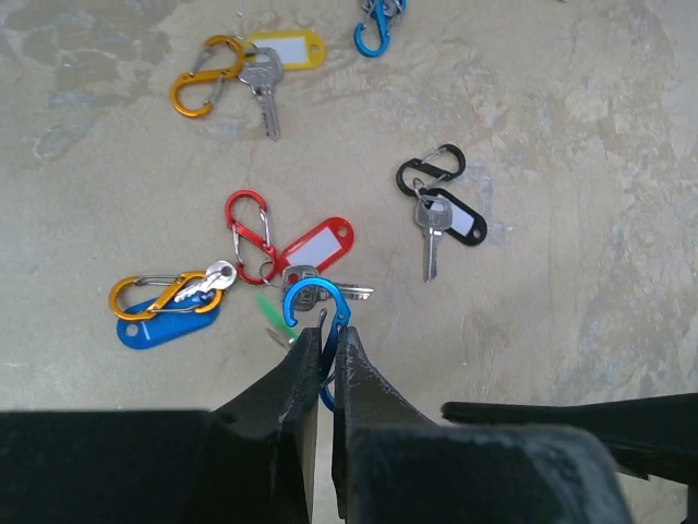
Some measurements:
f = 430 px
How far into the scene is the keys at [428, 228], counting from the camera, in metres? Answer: 0.261 m
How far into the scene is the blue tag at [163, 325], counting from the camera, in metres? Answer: 0.208 m
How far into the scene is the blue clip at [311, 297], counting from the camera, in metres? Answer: 0.236 m
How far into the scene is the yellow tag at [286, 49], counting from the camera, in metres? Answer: 0.245 m
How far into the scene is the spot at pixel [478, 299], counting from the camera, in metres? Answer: 0.269 m
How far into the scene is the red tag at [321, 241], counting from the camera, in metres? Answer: 0.238 m
